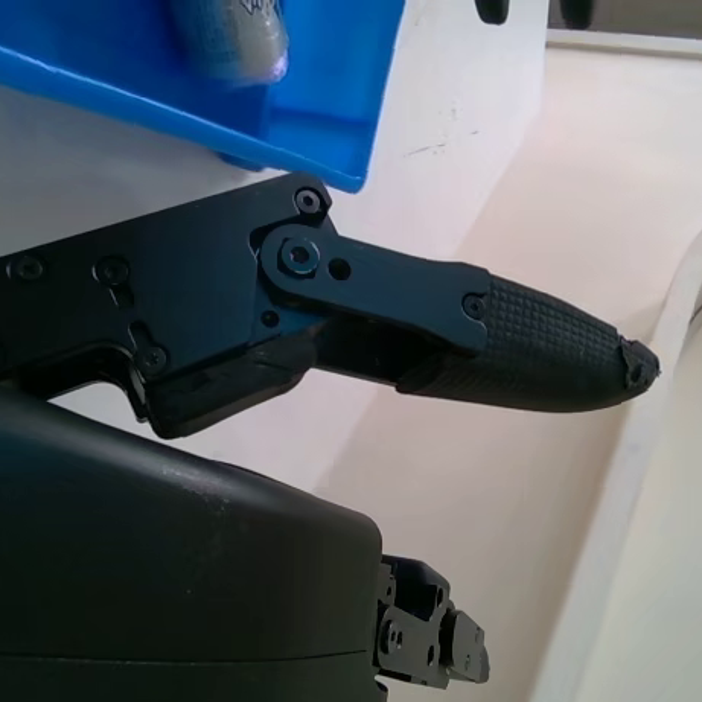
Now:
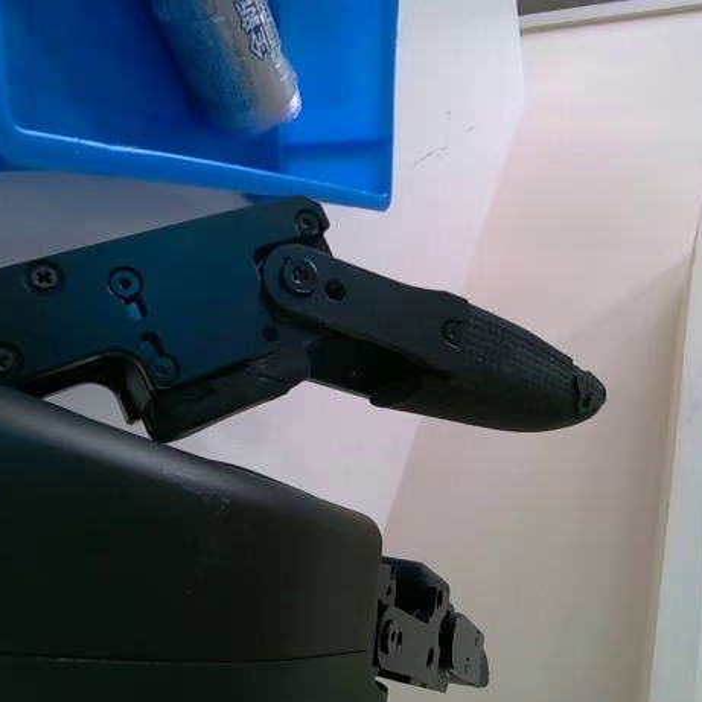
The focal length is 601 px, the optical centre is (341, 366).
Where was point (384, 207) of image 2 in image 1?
[356, 190]
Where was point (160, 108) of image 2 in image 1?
[139, 42]
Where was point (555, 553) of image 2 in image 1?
[474, 562]
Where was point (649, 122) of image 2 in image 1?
[652, 162]
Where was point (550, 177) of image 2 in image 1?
[547, 196]
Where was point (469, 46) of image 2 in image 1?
[488, 48]
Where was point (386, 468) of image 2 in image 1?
[321, 449]
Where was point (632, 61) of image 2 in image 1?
[649, 98]
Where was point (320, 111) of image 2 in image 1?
[307, 79]
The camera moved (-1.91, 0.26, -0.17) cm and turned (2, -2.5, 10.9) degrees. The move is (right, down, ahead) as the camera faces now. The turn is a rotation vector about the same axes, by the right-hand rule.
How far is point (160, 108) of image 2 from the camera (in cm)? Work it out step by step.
Same point in image 1: (139, 42)
Lens distortion: small
Corrected for the turn = (139, 42) rotated by (-2, 2.5, -10.9) degrees = (117, 113)
Disparity in x = 117 - 160 = -43 px
Pixels from centre = 117 - 341 = -224 px
Depth = (focal length * move right - pixels from centre * move ahead) / disparity = (601 * (-1.91) - (-224) * (-0.17)) / (-43) = (-1147.91 - 38.08) / (-43) = -1185.99 / (-43) = 27.6 cm
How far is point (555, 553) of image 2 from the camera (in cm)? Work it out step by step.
Same point in image 1: (474, 562)
Lens distortion: small
Corrected for the turn = (474, 562) rotated by (-2, 2.5, -10.9) degrees = (541, 556)
Disparity in x = 541 - 555 = -14 px
Pixels from centre = 541 - 341 = 200 px
Depth = (focal length * move right - pixels from centre * move ahead) / disparity = (601 * (-1.91) - 200 * (-0.17)) / (-14) = (-1147.91 - (-34)) / (-14) = -1113.91 / (-14) = 79.6 cm
